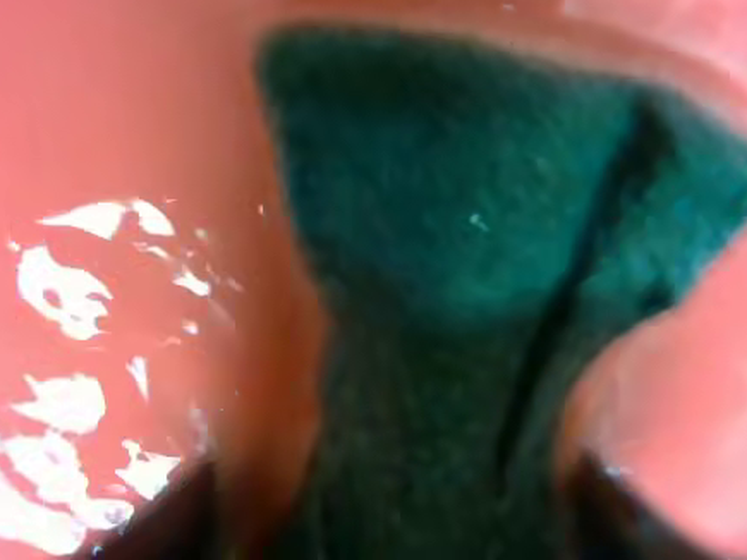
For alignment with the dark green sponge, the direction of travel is right.
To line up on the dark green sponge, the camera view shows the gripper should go up.
